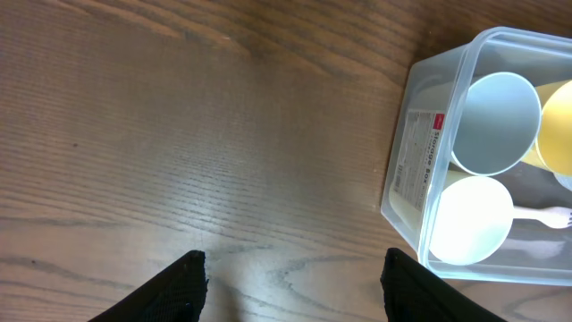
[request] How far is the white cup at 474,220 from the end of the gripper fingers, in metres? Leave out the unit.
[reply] 0.199
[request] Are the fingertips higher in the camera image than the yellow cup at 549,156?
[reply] no
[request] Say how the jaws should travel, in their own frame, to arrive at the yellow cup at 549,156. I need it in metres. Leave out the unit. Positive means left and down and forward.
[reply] -0.208, 0.025, 0.137
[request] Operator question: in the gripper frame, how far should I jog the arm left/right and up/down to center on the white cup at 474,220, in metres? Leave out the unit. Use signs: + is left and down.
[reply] -0.148, 0.070
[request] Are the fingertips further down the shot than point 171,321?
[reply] no
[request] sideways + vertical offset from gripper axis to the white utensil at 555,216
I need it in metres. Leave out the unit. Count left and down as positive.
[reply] -0.312, 0.132
